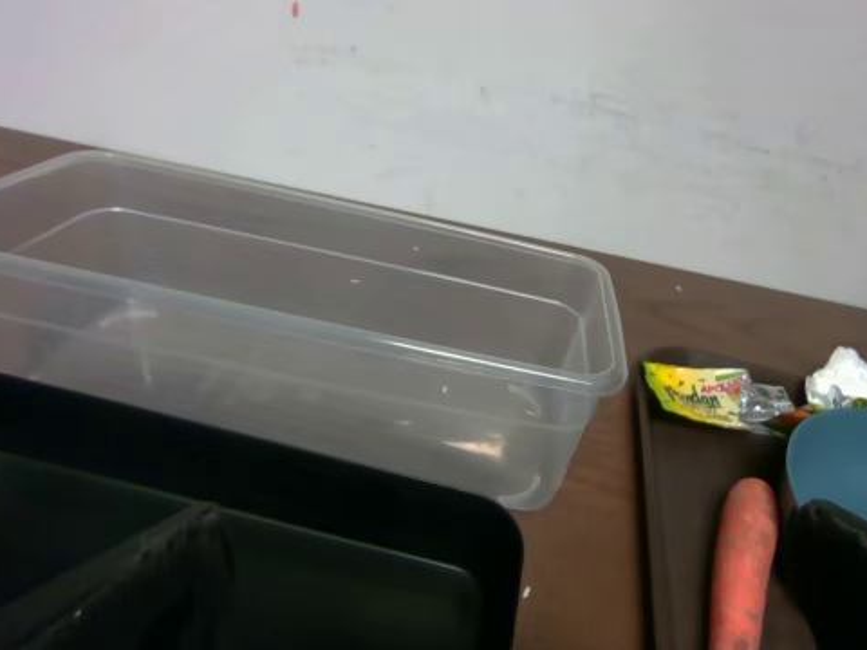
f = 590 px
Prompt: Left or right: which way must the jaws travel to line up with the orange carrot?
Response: right

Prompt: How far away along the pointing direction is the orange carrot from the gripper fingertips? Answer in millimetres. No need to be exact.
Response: 149 mm

